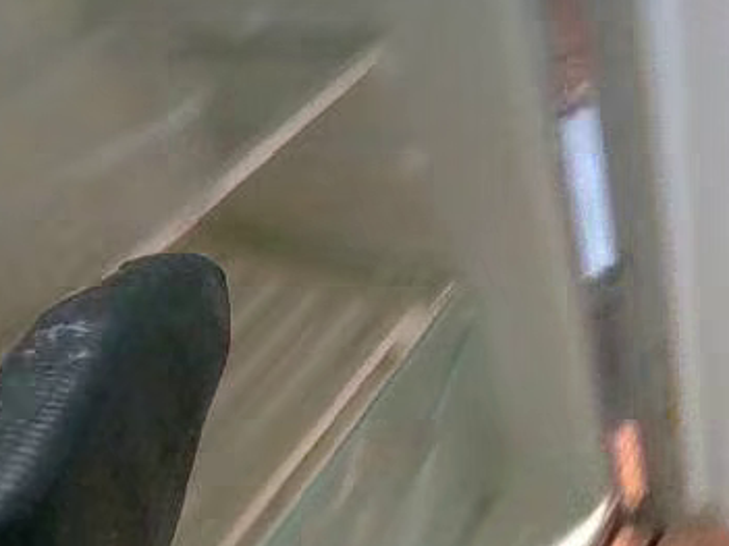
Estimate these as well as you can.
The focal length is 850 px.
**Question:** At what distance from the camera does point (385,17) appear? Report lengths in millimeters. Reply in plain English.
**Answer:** From where the picture was taken, point (385,17) is about 442mm away.

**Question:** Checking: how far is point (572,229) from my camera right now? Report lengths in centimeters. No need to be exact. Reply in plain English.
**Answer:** The distance between the lens and point (572,229) is 48cm.

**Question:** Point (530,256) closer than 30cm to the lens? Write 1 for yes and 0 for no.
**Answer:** 0

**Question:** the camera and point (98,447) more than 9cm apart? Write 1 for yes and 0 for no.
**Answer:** 0

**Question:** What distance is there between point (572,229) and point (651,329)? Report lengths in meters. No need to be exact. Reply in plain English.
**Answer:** Measured in 3D, the distance from point (572,229) to point (651,329) is 0.07m.

